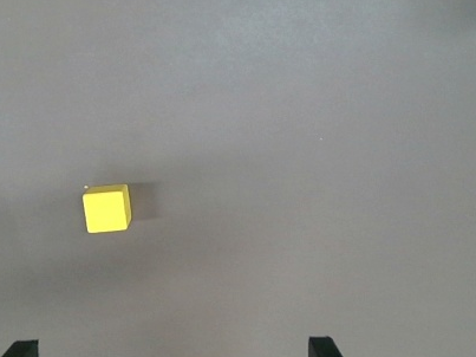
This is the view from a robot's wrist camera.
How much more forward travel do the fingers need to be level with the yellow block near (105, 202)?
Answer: I'd say 0.384 meters.
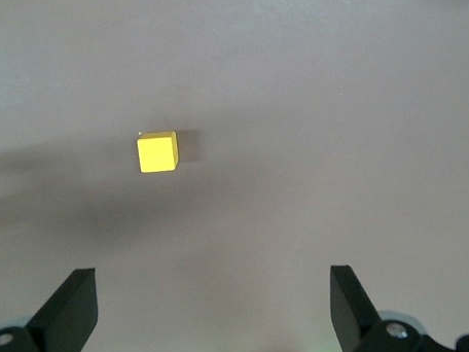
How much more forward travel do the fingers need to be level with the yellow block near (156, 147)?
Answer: I'd say 0.395 meters.
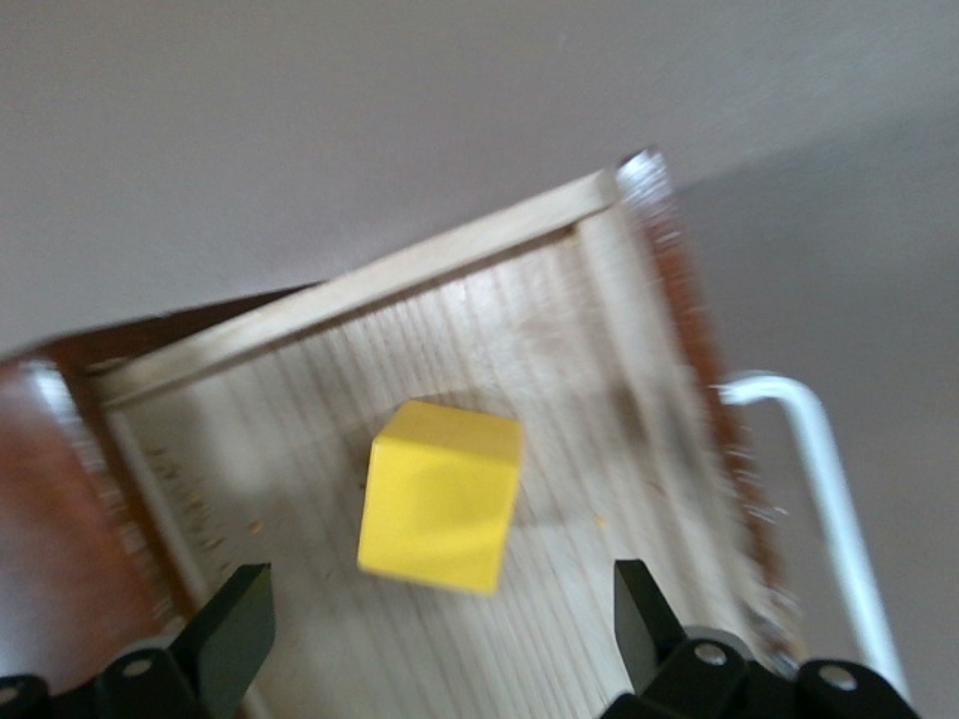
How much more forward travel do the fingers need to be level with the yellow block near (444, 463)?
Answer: I'd say 0.032 meters.
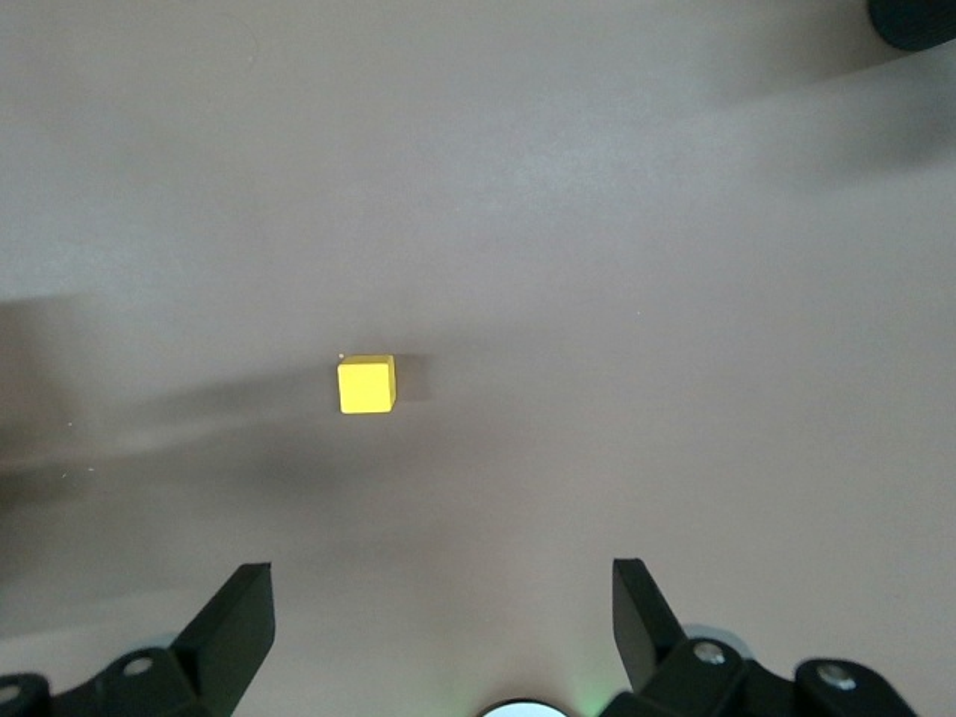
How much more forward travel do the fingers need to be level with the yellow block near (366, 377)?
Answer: I'd say 0.391 meters.
